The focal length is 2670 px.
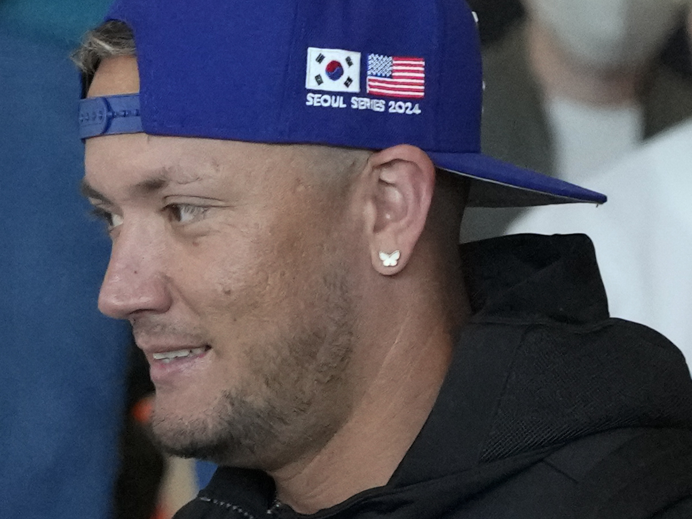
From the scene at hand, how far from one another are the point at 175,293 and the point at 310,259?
0.12m

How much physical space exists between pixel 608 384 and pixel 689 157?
2.32 metres

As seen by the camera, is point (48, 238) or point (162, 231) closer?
point (162, 231)

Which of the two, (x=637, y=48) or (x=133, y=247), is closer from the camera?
(x=133, y=247)

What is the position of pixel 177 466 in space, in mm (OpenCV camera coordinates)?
(-305, 374, 4848)

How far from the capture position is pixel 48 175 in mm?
4823

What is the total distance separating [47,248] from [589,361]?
109 inches

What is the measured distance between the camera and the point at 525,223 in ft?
15.0

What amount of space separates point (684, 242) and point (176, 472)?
1.08 meters

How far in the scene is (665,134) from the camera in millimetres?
4445

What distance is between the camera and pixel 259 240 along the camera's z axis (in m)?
2.23

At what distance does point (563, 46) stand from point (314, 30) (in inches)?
93.1

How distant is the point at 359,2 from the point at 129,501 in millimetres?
2719

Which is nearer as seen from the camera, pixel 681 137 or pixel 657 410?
pixel 657 410

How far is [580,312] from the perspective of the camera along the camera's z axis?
236cm

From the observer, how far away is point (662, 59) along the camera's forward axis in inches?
174

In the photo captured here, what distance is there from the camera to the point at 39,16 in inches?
189

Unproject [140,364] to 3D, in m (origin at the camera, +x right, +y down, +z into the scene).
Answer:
(-0.37, 0.19, 4.85)

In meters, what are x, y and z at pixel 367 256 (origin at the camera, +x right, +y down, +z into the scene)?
(0.02, 0.00, 2.31)

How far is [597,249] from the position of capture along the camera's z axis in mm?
4442

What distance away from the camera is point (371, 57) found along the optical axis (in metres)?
2.27
